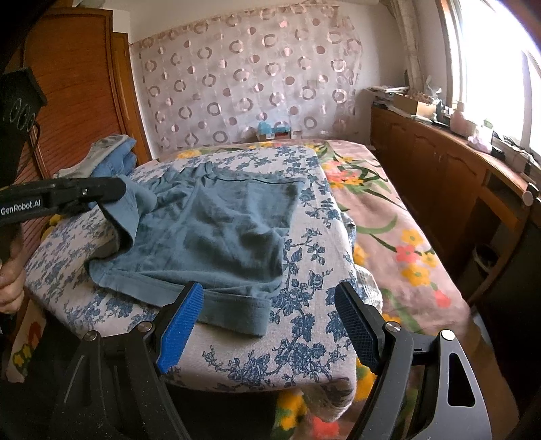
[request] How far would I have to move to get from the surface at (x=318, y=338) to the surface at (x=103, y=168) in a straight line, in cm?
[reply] About 54.4 cm.
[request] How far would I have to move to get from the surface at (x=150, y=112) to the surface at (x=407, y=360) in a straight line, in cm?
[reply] About 251.7 cm.
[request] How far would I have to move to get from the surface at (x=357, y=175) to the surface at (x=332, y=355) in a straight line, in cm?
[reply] About 93.7 cm.
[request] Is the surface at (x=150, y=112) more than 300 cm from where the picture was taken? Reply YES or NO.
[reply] NO
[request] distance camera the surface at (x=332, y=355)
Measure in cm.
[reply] Depth: 13.2 cm.
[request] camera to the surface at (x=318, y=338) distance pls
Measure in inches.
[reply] I'd say 5.6 in.
